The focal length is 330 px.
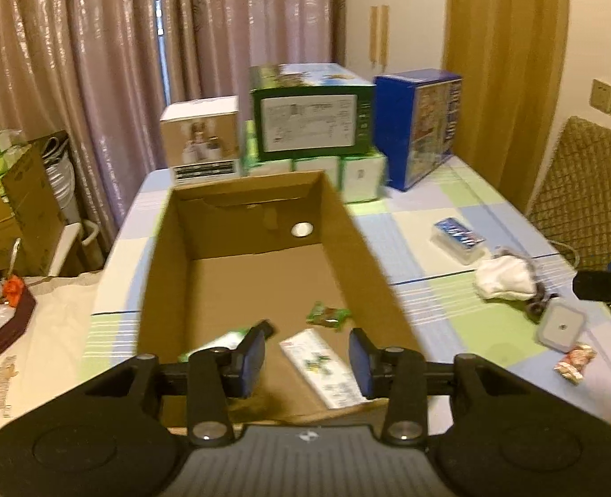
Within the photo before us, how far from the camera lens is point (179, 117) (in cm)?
50.7

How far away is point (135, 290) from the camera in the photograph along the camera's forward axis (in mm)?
445

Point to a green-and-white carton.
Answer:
(217,344)

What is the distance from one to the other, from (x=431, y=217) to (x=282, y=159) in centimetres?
29.2

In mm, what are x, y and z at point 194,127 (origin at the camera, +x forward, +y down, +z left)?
(519, -206, 189)

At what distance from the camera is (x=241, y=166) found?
0.583 meters

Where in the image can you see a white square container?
(563,328)

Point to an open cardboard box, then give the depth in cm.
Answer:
(163, 283), 33.2 cm

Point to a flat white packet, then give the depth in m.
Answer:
(322, 368), 0.324 m

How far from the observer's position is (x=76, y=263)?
1.176 meters

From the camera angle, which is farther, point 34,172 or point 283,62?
point 283,62

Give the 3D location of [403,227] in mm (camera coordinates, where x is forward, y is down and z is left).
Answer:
(565, -36, -171)

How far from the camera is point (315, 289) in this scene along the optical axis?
450 mm

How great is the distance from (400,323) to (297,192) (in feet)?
0.850

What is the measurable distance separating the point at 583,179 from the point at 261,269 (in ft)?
3.158

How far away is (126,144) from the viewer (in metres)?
1.412

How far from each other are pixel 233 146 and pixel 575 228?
98.8cm

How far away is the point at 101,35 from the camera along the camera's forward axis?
1.050 m

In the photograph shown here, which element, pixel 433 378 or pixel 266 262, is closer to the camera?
pixel 433 378

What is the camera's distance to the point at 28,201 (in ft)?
2.839

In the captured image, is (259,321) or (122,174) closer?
(259,321)

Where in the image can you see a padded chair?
[598,194]

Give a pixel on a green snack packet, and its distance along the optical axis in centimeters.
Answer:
[328, 317], 39.8 centimeters
